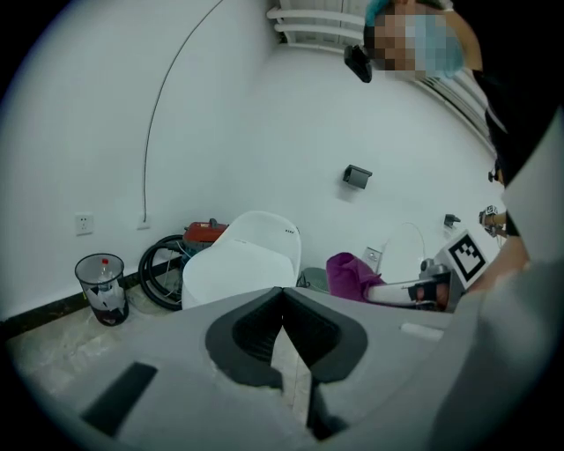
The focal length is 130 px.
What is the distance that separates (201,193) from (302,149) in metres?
0.877

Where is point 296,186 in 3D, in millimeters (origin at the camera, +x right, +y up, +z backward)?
(106, 286, -999)

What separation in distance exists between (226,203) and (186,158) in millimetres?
497

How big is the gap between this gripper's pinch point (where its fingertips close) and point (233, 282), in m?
0.334

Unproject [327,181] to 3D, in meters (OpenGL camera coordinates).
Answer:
(0.337, 0.322, -0.953)

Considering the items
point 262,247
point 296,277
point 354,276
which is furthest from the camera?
point 262,247

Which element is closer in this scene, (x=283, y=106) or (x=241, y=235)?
(x=241, y=235)

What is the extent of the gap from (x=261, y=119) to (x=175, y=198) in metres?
0.951

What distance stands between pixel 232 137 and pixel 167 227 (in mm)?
922

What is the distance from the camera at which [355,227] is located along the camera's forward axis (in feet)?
3.112

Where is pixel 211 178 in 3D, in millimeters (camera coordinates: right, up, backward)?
(-602, 378, -1005)

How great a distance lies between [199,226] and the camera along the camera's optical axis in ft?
2.560

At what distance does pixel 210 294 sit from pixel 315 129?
47.86 inches

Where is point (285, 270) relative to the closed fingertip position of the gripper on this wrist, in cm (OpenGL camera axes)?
(0.1, -14.5, -42.3)

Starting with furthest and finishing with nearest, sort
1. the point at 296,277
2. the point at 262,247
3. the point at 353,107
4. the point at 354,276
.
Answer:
the point at 353,107, the point at 262,247, the point at 296,277, the point at 354,276

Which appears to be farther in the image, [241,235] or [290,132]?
[290,132]

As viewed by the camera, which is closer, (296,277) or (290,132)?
(296,277)

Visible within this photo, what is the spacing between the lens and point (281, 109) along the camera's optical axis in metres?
0.944

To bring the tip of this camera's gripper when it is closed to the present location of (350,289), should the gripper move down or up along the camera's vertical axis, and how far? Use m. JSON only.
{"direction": "down", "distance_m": 0.052}

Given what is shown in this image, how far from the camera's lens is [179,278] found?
2.492 feet

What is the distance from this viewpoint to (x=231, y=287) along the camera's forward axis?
35.0 cm

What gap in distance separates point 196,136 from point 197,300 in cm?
96.2

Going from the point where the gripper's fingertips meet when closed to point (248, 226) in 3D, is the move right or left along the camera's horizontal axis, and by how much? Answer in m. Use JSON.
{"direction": "left", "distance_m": 0.191}

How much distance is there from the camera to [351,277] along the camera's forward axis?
18.5 centimetres

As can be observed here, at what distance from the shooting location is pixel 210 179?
99.8cm

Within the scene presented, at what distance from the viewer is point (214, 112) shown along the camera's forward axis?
2.439 feet

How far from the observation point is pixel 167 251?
2.449ft
